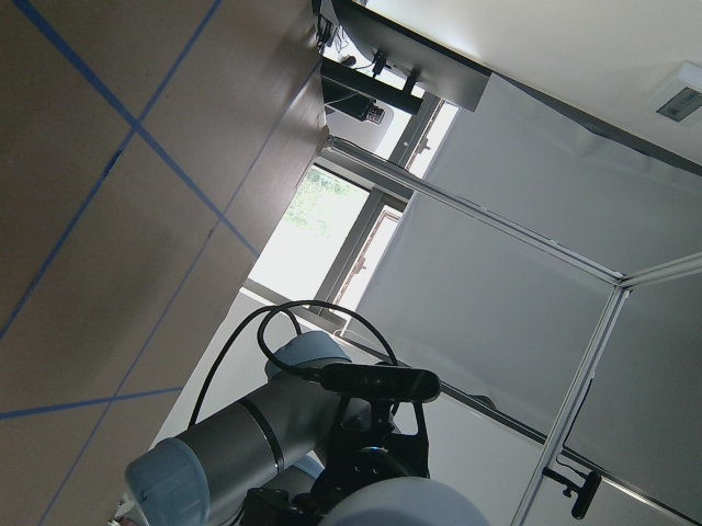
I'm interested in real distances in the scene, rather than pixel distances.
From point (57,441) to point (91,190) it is 0.461 m.
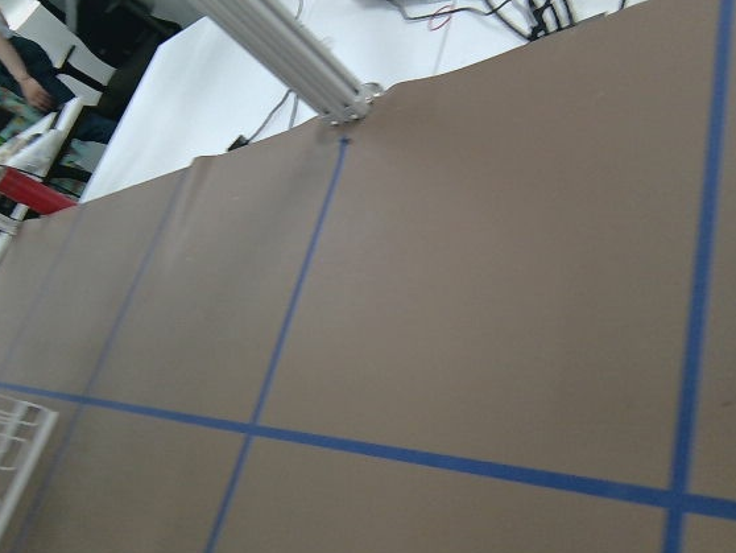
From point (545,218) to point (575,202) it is 0.027 m.
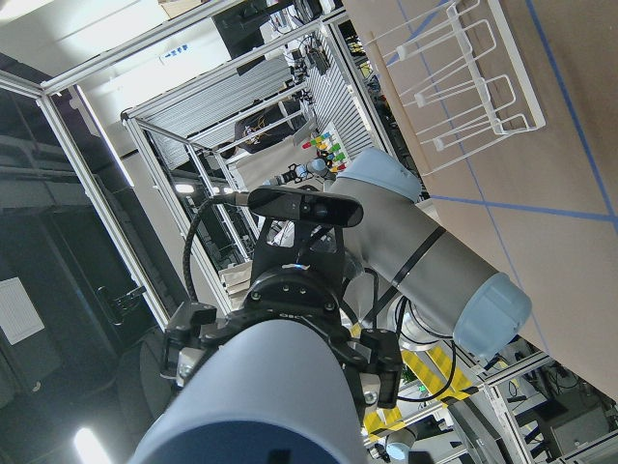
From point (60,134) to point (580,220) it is 1.331 m.
